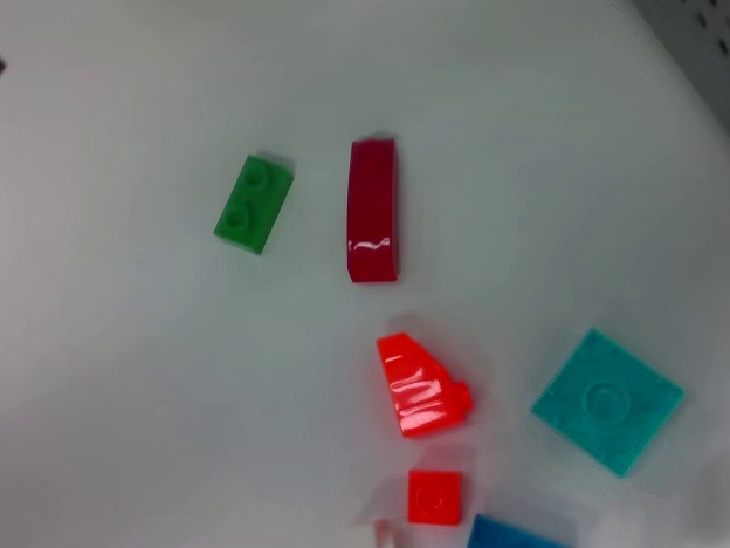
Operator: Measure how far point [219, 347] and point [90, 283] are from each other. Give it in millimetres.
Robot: 57 mm
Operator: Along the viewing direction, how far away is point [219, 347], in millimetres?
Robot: 247 mm
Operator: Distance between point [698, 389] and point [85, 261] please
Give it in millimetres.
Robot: 214 mm
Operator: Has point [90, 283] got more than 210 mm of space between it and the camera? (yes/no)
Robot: yes
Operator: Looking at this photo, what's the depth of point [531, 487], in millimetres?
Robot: 216 mm
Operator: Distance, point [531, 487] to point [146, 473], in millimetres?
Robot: 127 mm
